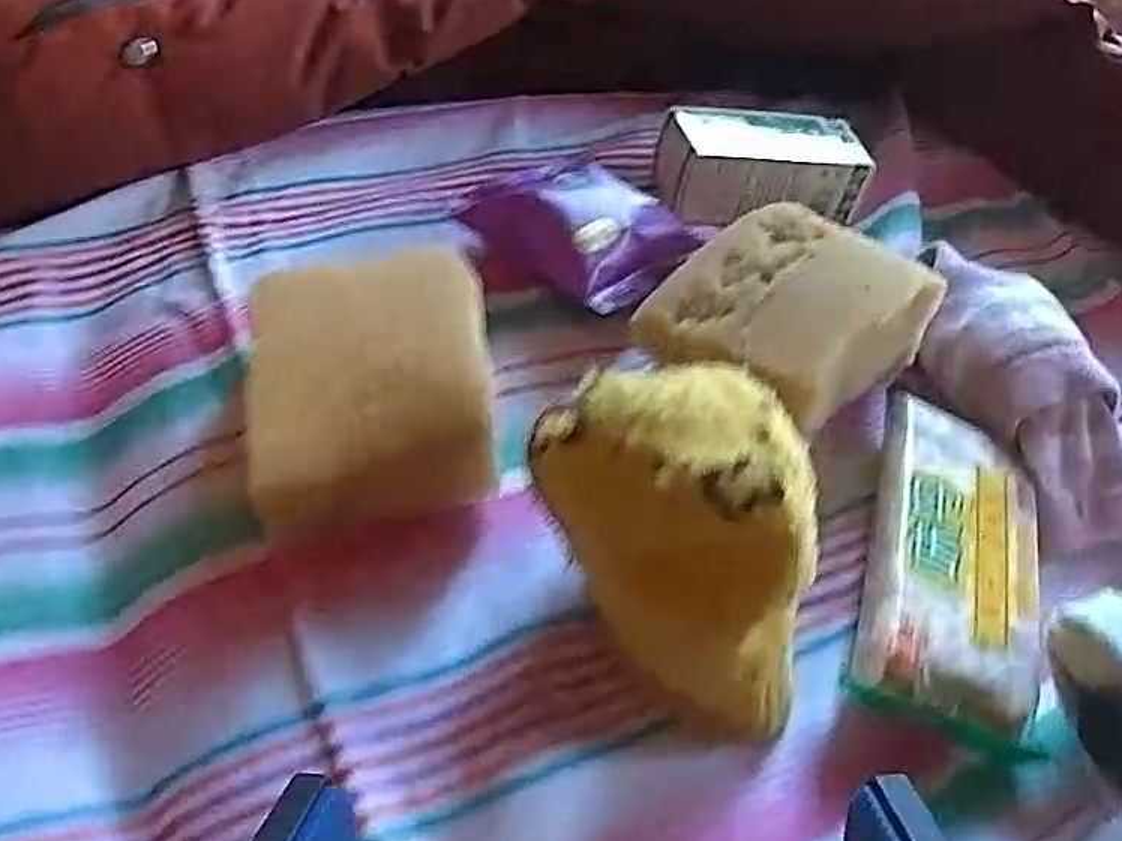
- Would the tan sponge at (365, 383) be narrow enough for fingers opened to 0.1 metres?
- Yes
- Horizontal direction for moving the tan sponge to the yellow plush toy? (left/right)
- Right
- Tell me whether the tan sponge has to head closer to the camera or farther from the camera to reach the box at (723, 167).
- Farther
- If a person carried the yellow plush toy to the box at (723, 167), would they be moving it farther from the camera or closer to the camera?
- Farther
- Getting the tan sponge to the box at (723, 167) means moving it which way on screen, right or left?
- Right
- Direction in the image for moving the tan sponge to the box at (723, 167)? Answer up or down.
- Up
- I'm curious, is the yellow plush toy wider than 0.083 metres?
- No
- Please state whether the box at (723, 167) is down or up from the yellow plush toy in the image frame.
- Up
